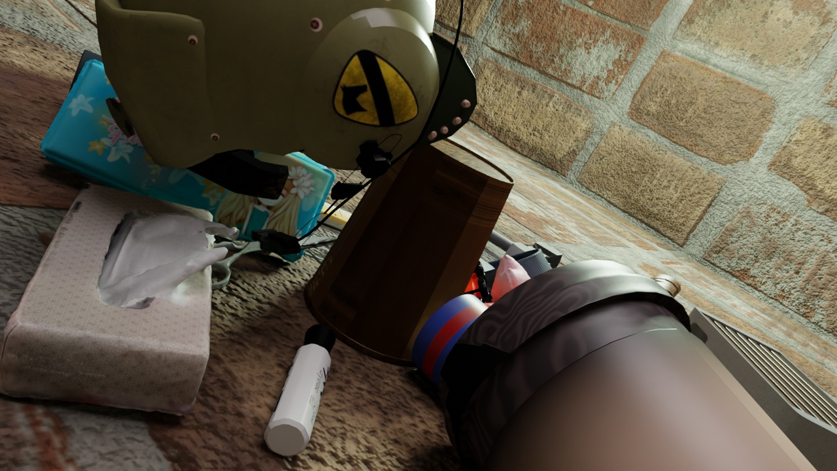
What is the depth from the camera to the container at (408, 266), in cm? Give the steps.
Edges: (471, 150), (348, 345)
Actual size across the line of sight ~ 19.8 cm
Size in pixels = sqrt((471 - 348)**2 + (345 - 150)**2) = 231 px
Focal length ~ 600 px
Depth = focal length * actual size / size in pixels = 600 * 19.8 / 231 = 51.4 cm
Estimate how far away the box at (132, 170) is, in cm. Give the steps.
Edges: (61, 105), (315, 222)
Actual size across the line of sight ~ 25.9 cm
Size in pixels = sqrt((315 - 61)**2 + (222 - 105)**2) = 280 px
Depth = focal length * actual size / size in pixels = 600 * 25.9 / 280 = 55.5 cm
